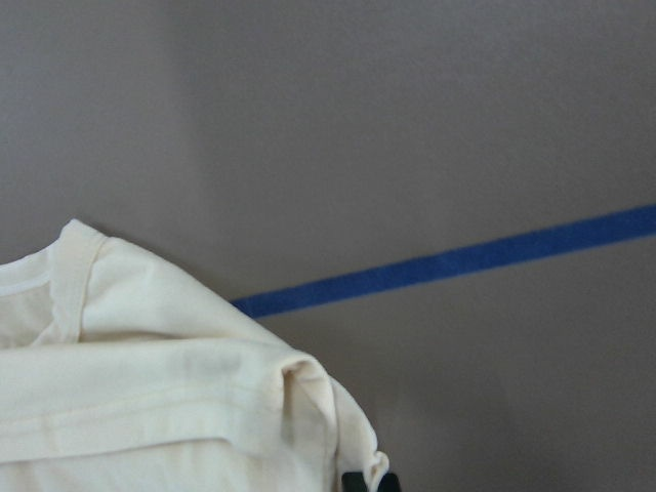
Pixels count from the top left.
> How far off is the spot at (364, 367) from whoever took this picture?
It's roughly 19 cm from the lens.
> Along the viewing direction, how far away is the spot at (566, 22)?
It's 16 cm away.
> What's the depth to the spot at (518, 328)?
Estimated at 17 cm.
> How distant is the spot at (566, 22) from the spot at (73, 49)?
Approximately 20 cm.
